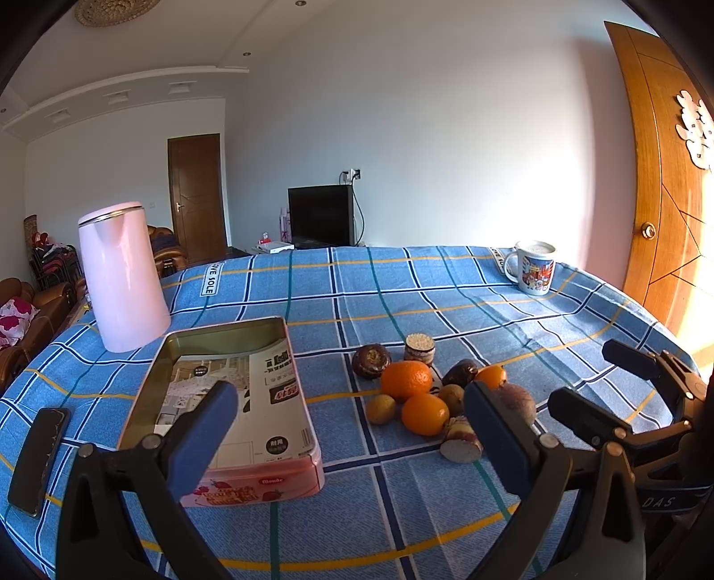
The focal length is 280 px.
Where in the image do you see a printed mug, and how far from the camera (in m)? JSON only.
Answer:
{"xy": [536, 268], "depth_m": 0.444}

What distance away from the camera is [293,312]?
420mm

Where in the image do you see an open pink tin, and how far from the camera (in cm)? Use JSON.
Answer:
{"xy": [262, 424], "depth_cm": 21.5}

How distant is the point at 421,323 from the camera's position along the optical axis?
382 millimetres

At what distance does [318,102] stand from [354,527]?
2438 millimetres

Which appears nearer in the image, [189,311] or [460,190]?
[189,311]

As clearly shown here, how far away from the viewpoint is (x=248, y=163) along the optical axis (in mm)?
2995

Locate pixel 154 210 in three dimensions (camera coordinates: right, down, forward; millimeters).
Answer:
(-2889, -1409, 3105)

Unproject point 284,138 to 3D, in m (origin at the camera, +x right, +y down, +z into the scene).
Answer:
(-0.627, -1.628, 2.252)

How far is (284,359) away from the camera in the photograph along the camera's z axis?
291mm

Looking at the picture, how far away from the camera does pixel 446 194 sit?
1.30 m

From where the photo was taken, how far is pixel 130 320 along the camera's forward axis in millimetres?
309

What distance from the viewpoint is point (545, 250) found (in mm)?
449

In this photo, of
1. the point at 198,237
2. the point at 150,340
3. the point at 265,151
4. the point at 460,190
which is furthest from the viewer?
the point at 198,237

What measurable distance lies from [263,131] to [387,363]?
3168mm

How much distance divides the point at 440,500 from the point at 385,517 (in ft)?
0.13

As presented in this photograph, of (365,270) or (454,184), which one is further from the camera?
(454,184)

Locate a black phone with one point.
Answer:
[38,459]

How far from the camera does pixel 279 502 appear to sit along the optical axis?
14.9cm

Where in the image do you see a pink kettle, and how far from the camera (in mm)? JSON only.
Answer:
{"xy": [120, 277], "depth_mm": 285}

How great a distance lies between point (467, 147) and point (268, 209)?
2.33 metres
